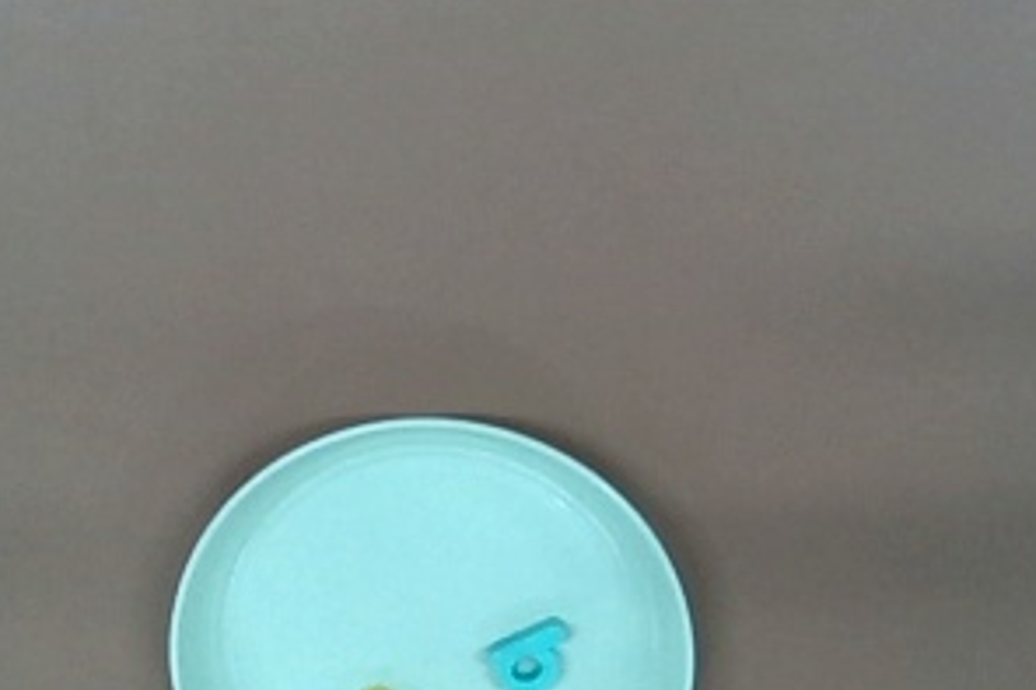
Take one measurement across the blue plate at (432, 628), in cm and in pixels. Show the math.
Physical size ≈ 19.6 cm
Edge pixels: (173, 654), (691, 654)
Size in the image = 691 - 173 = 518 px
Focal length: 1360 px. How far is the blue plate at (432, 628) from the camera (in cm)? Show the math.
Distance from the camera = focal length × physical size / size in the image = 1360 × 19.6 / 518 = 51.5 cm
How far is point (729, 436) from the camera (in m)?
0.506
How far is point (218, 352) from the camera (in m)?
0.503
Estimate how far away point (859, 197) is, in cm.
47.8
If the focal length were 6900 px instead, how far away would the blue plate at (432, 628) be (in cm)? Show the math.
Distance from the camera = focal length × physical size / size in the image = 6900 × 19.6 / 518 = 261.1 cm
